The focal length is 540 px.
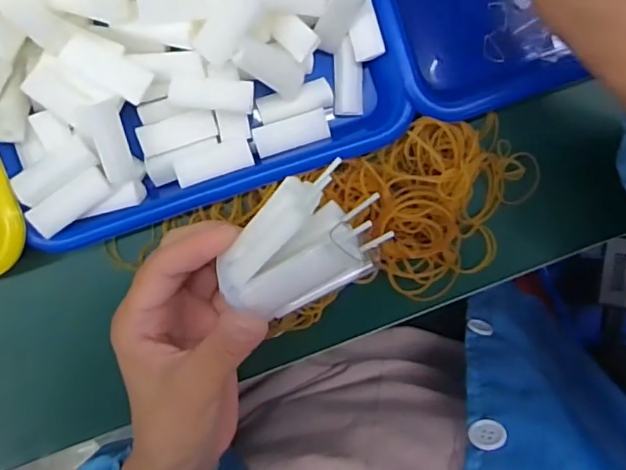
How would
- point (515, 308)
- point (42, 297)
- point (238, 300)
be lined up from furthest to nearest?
point (515, 308) → point (42, 297) → point (238, 300)

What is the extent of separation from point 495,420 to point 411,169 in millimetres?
157

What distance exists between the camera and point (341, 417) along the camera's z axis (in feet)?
1.236

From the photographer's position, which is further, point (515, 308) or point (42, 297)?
point (515, 308)

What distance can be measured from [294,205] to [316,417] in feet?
0.706

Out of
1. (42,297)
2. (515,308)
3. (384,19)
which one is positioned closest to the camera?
(384,19)

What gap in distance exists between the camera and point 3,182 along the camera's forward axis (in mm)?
302

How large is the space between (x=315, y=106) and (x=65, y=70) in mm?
139

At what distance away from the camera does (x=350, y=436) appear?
0.342 m

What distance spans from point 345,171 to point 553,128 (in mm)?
150

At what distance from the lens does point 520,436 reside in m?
0.298

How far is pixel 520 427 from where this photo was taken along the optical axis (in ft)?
1.000

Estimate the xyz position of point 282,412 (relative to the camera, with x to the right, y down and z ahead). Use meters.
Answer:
(-0.023, 0.133, 0.408)

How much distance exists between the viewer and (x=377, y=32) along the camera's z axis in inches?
12.32

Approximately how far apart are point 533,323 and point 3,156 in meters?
0.422

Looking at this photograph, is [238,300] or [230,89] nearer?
[238,300]

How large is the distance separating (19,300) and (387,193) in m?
0.269

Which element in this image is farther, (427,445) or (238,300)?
(427,445)

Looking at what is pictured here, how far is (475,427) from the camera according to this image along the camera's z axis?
306mm

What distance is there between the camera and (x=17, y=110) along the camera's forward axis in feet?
0.999

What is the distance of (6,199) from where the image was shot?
0.992 ft

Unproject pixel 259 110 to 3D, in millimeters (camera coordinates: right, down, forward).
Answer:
(-32, -74, 324)

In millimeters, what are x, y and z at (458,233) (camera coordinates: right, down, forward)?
(91, -1, 338)
